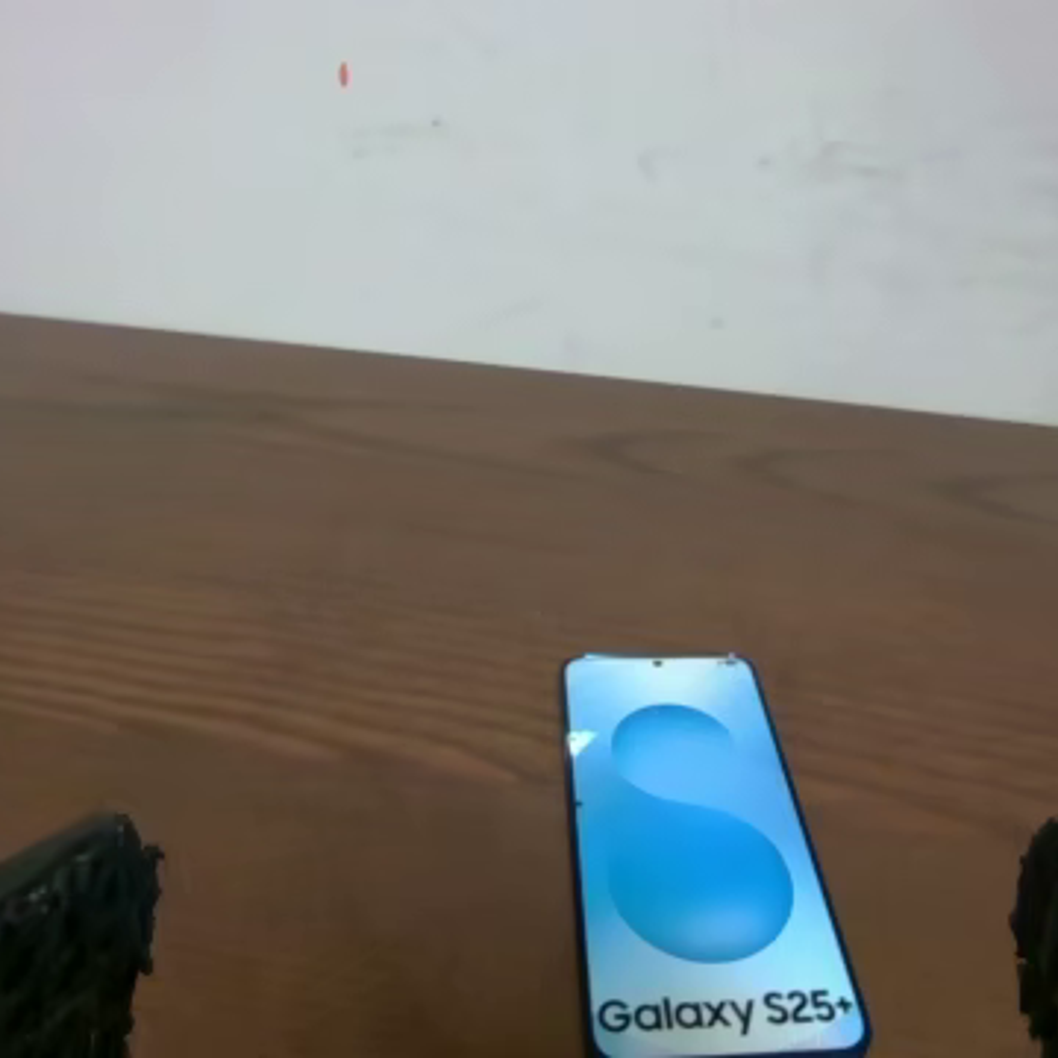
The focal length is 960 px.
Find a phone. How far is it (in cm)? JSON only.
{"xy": [709, 938], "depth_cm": 27.0}
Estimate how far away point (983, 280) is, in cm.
57.4
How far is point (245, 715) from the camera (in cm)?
34.3
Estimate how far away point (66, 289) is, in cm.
63.0
